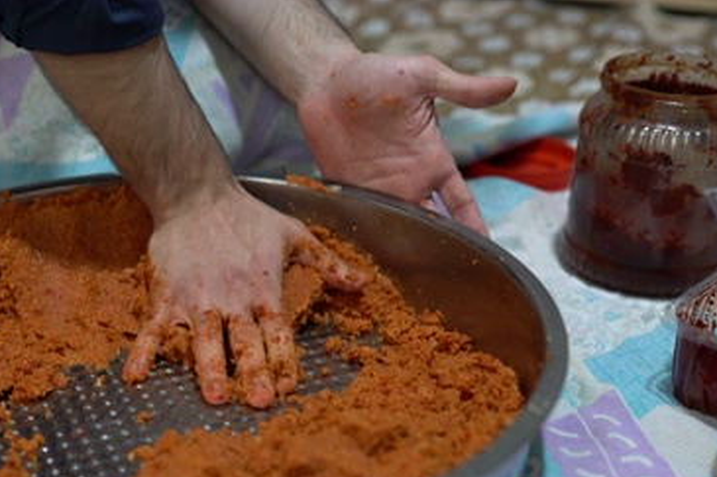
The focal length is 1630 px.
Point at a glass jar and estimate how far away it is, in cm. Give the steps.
Position in the image: (657, 171)
Endpoints: (617, 289), (696, 55)
Size in the image = √((696 - 617)² + (289 - 55)²) = 247 px
Real size ≈ 16.6 cm
Distance = focal length · real size / size in the image = 1630 · 16.6 / 247 = 109.5 cm
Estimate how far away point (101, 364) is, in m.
1.03
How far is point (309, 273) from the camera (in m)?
1.06
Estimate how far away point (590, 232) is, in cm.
112.8
